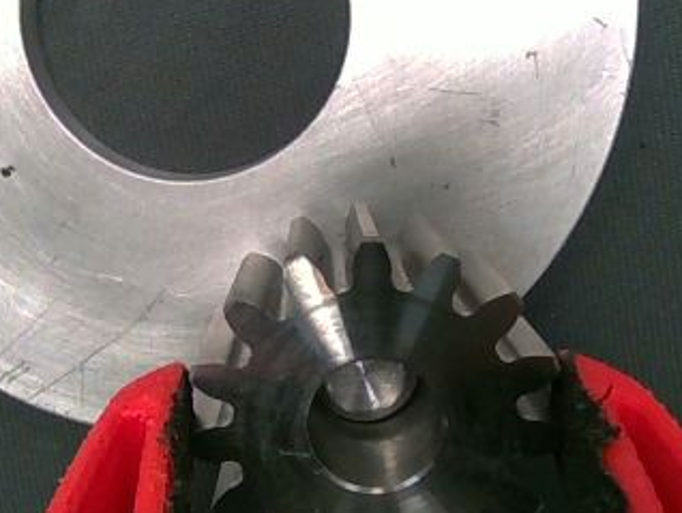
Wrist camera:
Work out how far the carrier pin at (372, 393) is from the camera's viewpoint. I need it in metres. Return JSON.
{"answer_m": 0.099}

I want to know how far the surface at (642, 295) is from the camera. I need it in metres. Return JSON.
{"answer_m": 0.139}

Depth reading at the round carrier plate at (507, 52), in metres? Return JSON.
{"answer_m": 0.122}

